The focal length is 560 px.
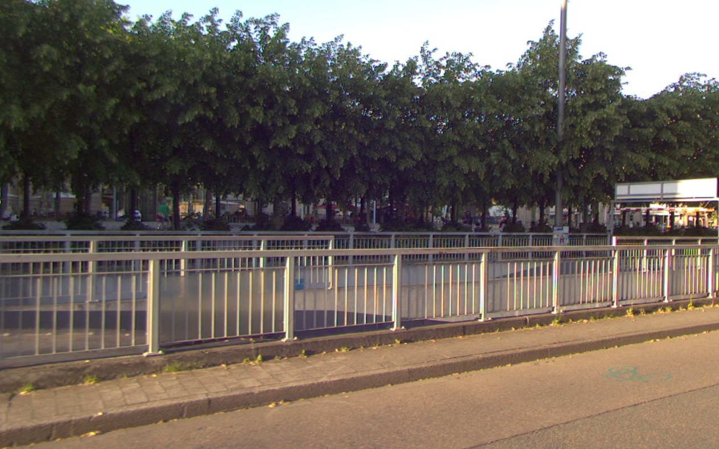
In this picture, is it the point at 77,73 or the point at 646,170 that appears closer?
the point at 77,73

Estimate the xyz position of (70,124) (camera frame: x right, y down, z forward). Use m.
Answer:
(-7.60, -2.53, 14.86)

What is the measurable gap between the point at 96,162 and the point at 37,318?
7.84 m

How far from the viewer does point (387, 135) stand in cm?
1944

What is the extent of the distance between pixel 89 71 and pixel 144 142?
436 cm

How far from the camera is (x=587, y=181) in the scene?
21.3 m

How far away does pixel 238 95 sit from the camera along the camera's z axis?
55.1 feet

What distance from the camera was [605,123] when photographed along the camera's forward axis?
20594mm

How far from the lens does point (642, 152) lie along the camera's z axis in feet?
71.1

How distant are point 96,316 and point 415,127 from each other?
45.3 feet

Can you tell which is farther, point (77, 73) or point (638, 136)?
point (638, 136)

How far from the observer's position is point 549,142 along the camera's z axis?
2112 centimetres

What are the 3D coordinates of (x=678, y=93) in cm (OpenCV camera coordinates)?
(1337, -528, 2307)

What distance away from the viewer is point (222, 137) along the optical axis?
17.2m

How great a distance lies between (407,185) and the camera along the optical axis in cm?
2016

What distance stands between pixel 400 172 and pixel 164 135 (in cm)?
796

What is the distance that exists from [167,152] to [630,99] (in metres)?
17.6

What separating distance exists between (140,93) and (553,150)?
14755 millimetres

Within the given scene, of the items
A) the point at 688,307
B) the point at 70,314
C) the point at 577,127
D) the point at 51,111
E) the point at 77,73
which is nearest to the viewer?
the point at 70,314

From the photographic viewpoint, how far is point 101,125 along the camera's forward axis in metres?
15.2

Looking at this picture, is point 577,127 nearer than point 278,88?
No

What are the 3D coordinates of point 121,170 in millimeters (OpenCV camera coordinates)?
(-6472, -1414, 15366)

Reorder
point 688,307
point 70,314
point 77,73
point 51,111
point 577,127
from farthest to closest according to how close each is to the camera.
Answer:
1. point 577,127
2. point 77,73
3. point 51,111
4. point 688,307
5. point 70,314
